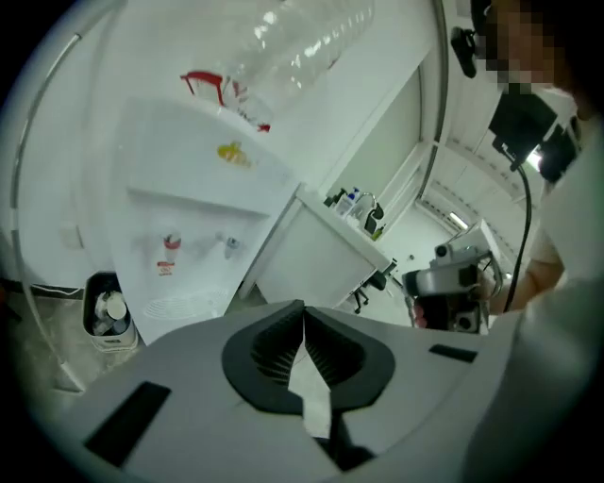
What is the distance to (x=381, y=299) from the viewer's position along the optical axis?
2.425m

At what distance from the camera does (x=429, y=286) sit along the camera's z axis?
10.7 centimetres

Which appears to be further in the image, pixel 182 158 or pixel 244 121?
pixel 244 121

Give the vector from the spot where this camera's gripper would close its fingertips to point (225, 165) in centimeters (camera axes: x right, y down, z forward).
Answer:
(-11.3, -15.2, 5.7)

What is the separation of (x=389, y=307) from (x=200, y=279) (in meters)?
3.049

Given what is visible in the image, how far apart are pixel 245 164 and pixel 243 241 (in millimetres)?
185

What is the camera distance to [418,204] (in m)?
4.012

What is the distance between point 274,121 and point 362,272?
0.539 m

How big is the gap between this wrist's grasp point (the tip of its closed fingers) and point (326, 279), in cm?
48.8

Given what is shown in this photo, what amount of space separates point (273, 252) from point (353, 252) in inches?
17.22

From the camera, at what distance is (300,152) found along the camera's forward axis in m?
0.546

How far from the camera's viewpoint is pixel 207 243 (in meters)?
0.264

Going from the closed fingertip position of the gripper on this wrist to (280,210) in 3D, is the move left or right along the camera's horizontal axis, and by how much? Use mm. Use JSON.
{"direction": "left", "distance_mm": 57}

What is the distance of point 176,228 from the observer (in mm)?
190

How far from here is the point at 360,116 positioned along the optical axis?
579 mm

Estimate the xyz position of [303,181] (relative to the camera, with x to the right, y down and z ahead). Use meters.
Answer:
(0.003, -0.278, 0.669)

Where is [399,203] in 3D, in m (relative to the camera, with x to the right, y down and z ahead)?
(2.297, -0.836, 2.958)

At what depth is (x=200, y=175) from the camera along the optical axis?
0.153 metres

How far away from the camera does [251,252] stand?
0.350m

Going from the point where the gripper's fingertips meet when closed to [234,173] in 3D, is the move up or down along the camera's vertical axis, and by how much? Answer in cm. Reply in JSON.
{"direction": "up", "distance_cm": 14.8}

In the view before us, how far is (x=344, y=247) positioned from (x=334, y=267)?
91 mm

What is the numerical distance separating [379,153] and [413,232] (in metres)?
4.397

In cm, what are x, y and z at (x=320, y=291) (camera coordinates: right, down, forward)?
(7.6, 22.6, 58.7)

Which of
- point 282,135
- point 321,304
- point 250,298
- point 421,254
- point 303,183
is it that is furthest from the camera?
point 421,254

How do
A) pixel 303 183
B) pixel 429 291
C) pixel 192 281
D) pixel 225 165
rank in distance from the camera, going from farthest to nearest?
pixel 303 183 → pixel 192 281 → pixel 225 165 → pixel 429 291

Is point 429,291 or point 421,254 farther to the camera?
point 421,254

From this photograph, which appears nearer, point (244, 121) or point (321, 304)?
point (244, 121)
